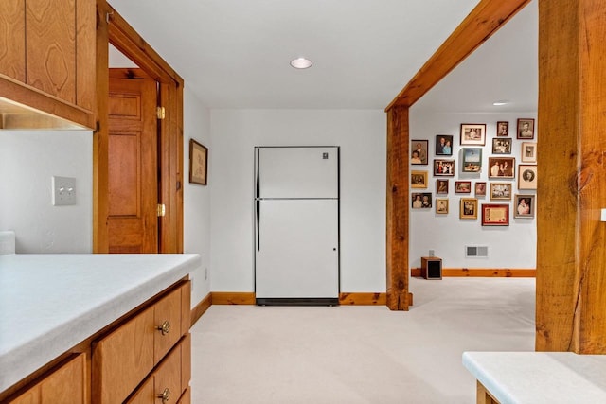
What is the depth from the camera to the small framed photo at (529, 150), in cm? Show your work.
Edges: (528, 141), (528, 162)
True size parallel to the image plane ≈ 31.7 cm
Size in the image = 162 - 141 = 21 px
Focal length ≈ 330 px
Depth = focal length * true size / size in the image = 330 * 31.7 / 21 = 498.1 cm
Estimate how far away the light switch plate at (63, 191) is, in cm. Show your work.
Edges: (63, 176), (63, 206)
True size parallel to the image plane ≈ 13.5 cm
Size in the image = 206 - 176 = 30 px
Depth = focal length * true size / size in the image = 330 * 13.5 / 30 = 148.5 cm
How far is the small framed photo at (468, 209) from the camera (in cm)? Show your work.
Edges: (468, 197), (468, 219)
True size parallel to the image plane ≈ 33.7 cm
Size in the image = 219 - 197 = 22 px
Depth = focal length * true size / size in the image = 330 * 33.7 / 22 = 505.5 cm
